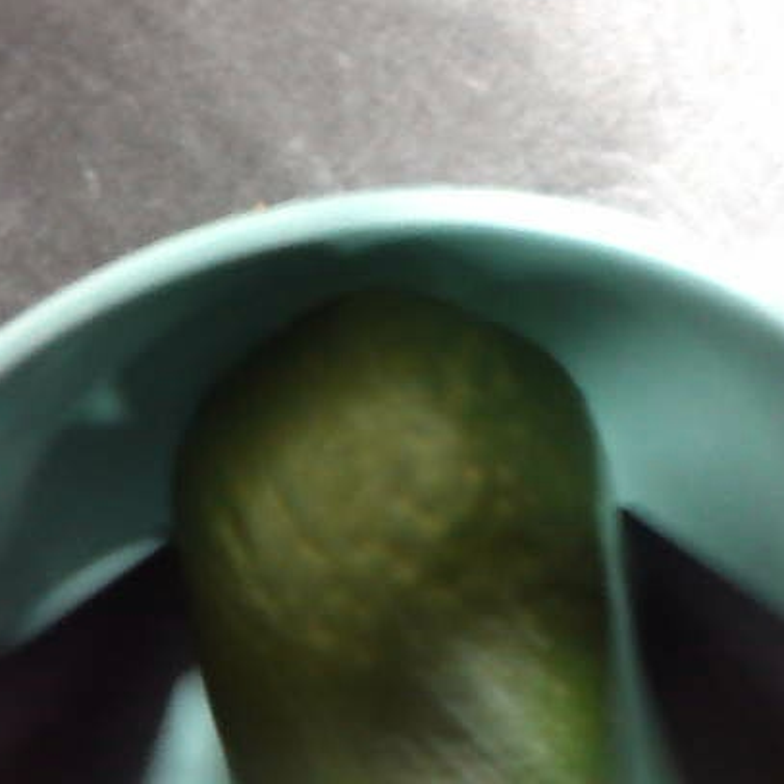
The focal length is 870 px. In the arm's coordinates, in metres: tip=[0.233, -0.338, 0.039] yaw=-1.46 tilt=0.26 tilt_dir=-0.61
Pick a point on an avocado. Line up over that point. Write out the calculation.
Avocado: pixel (397, 534)
Spot straight below the gripper: (422, 532)
Offset right in the image ≈ -0.008 m
Offset up in the image ≈ 0.015 m
Image right, in the arm's axes = (cos(yaw), sin(yaw)) = (cos(-1.46), sin(-1.46)) = (0.111, -0.994)
Image up, in the arm's axes = (-sin(yaw), cos(yaw)) = (0.994, 0.111)
Move = offset right · image right + offset up · image up = -0.008 · (0.111, -0.994) + 0.015 · (0.994, 0.111) = (0.014, 0.010) m
Target = tip + move = (0.233, -0.338) + (0.014, 0.010) = (0.247, -0.328) m
Distance to move = √(0.014² + 0.010²) = 0.017 m
Lined up before the move (within 0.02 m)? 0.017 < 0.02, so yes
